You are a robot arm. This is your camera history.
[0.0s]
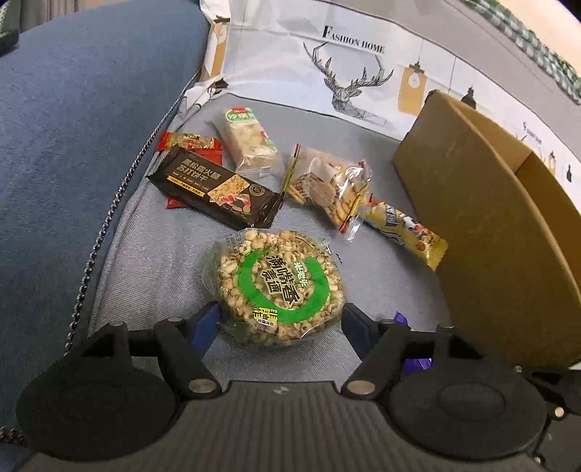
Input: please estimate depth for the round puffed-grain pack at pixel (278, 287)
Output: 14.2 centimetres
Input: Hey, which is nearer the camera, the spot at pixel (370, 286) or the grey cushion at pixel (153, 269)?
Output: the grey cushion at pixel (153, 269)
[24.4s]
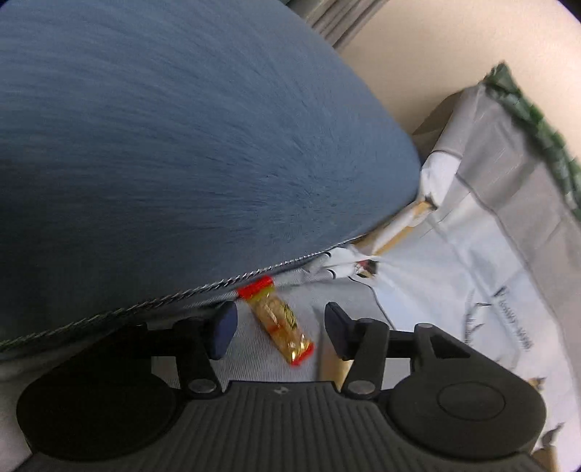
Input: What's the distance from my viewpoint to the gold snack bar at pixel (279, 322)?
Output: 19.5 centimetres
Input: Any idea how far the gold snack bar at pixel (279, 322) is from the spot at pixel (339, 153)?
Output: 12.9 centimetres
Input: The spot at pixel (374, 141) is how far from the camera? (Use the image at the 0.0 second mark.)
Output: 39.1 centimetres
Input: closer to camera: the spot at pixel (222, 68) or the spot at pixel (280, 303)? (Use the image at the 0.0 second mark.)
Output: the spot at pixel (280, 303)
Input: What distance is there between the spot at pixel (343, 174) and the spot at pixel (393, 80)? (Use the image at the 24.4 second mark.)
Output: 66.1 centimetres
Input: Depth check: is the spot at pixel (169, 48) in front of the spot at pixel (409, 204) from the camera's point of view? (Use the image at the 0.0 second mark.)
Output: yes
